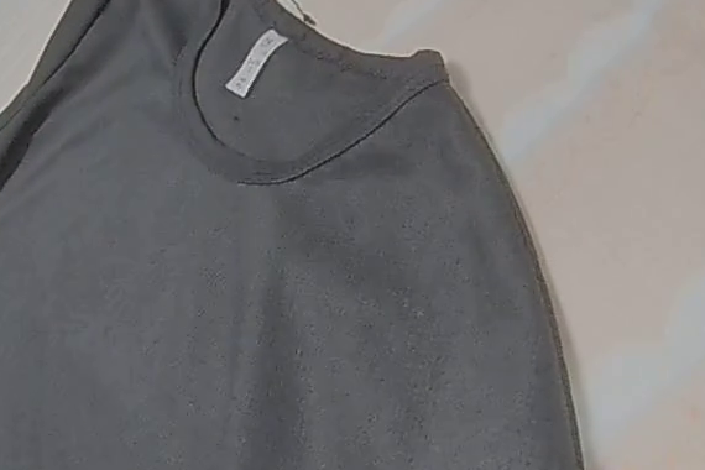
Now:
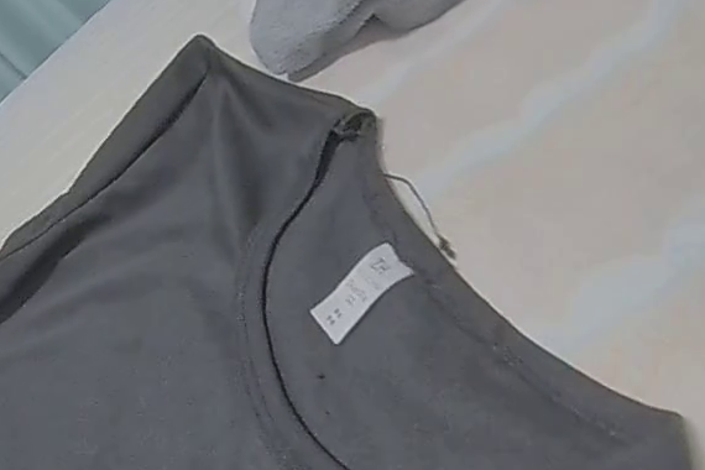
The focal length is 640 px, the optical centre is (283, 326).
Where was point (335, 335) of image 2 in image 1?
[243, 92]
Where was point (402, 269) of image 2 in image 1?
[282, 39]
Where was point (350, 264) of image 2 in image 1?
[249, 49]
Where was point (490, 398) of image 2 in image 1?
[338, 90]
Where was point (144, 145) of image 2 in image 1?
[89, 25]
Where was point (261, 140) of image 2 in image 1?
out of view
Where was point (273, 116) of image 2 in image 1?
out of view
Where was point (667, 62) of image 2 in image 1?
out of view
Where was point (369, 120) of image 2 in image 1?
out of view
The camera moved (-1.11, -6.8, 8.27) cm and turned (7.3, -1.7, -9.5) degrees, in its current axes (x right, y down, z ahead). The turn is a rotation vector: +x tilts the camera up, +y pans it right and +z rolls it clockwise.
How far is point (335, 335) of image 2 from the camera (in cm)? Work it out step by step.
In image 1: (243, 92)
Lens distortion: too large to triangulate
Depth by eye ≈ 18.9 cm
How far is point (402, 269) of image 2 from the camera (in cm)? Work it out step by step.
In image 1: (282, 39)
Lens distortion: too large to triangulate
Depth by eye ≈ 18.7 cm
